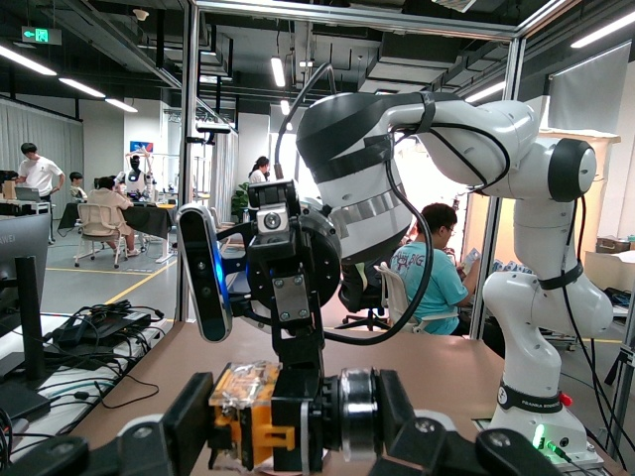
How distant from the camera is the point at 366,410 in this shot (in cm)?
14.2

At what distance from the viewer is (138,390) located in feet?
3.252

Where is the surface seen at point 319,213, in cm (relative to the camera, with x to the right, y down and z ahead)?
(-0.1, -2.8, 37.6)

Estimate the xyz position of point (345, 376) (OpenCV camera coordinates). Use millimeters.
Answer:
(10, 55, 159)

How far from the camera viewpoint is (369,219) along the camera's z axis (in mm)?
425

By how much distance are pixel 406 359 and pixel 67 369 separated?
103.0 cm

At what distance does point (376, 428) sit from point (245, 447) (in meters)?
0.049

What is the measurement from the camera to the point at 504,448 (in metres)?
0.099

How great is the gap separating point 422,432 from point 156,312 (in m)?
1.465

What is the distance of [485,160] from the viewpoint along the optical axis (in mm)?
538

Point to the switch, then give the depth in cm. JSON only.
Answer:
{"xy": [260, 417], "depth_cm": 14.1}

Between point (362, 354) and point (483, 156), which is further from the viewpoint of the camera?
point (362, 354)

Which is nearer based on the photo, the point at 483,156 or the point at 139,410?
the point at 483,156

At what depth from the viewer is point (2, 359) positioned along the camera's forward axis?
3.428 feet

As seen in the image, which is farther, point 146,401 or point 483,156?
point 146,401

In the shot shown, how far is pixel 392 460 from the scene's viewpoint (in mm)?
91

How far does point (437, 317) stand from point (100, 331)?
5.119ft

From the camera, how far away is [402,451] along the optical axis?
9.8 cm
